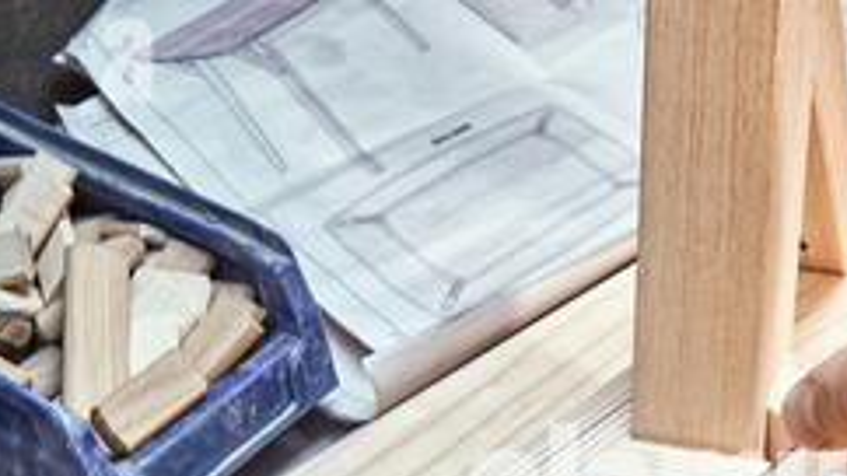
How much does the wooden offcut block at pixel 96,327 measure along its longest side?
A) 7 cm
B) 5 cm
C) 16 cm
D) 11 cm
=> B) 5 cm
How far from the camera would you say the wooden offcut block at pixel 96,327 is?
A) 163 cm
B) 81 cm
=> B) 81 cm
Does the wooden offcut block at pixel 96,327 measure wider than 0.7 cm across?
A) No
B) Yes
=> B) Yes
